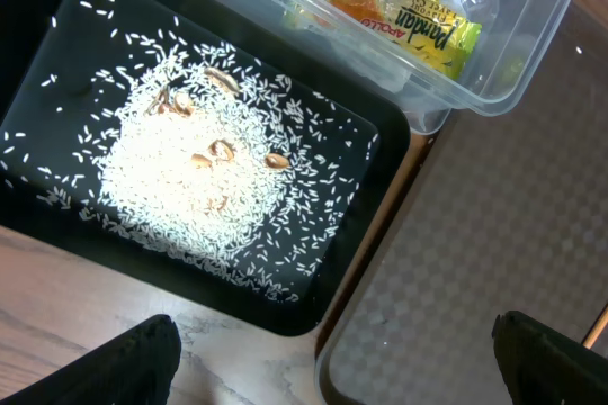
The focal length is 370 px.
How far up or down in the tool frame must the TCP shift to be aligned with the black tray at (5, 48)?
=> Shift 5.9 centimetres up.
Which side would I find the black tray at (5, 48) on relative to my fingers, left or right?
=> The black tray at (5, 48)? left.
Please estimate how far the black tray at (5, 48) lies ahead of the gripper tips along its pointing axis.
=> About 18.2 centimetres.
